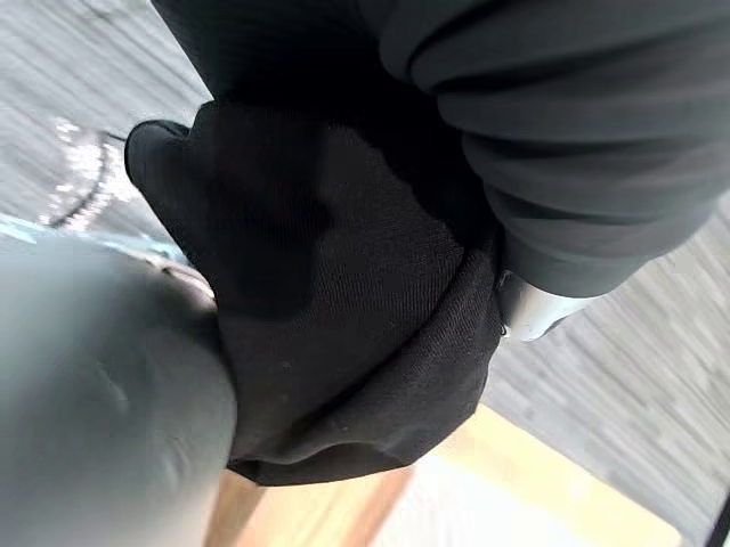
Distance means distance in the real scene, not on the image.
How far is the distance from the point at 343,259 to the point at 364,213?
0.011m

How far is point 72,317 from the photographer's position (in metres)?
0.070

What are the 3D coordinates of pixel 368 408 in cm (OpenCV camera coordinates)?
(-0.1, 3.1, 8.5)

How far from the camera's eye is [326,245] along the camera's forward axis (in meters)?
0.076

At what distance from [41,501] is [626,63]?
0.110 m

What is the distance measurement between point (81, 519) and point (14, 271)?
0.051 m

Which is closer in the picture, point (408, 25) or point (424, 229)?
point (408, 25)

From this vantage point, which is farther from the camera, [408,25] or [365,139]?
[365,139]

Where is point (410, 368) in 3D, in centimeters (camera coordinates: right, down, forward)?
(0.8, 2.0, 8.0)

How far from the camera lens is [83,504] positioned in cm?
6.3

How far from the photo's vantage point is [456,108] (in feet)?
0.166

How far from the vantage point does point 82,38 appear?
2.073 ft

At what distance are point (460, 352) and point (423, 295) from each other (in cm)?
1.8

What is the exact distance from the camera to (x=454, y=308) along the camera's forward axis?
7.6cm

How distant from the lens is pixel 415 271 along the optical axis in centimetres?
7.6

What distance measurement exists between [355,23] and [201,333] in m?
0.076

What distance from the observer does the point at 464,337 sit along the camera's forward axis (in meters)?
0.080

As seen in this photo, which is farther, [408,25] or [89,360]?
[89,360]

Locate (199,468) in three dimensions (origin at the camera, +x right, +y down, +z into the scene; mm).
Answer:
(-40, 42, 78)

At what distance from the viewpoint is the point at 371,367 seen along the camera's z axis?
0.084m
